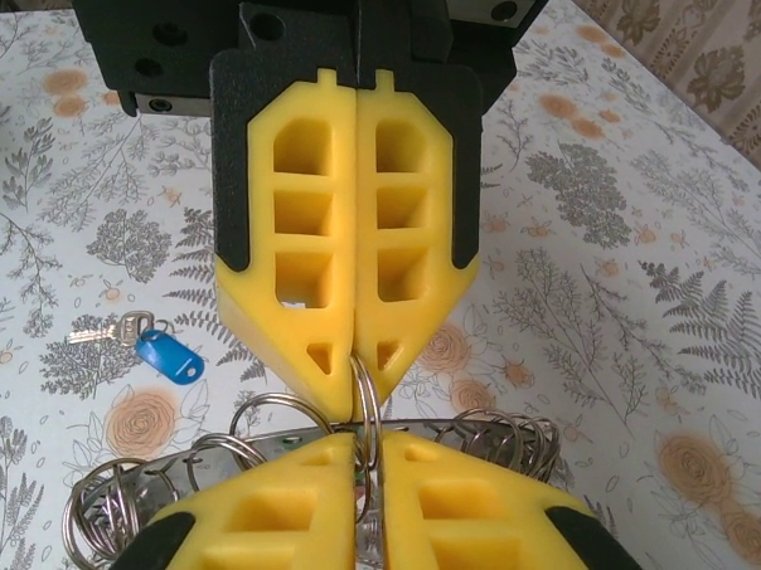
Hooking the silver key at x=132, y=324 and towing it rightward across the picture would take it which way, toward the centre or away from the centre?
Toward the centre
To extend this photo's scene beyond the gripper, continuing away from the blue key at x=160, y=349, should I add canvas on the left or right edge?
Right
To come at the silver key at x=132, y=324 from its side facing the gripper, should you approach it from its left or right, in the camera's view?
Right
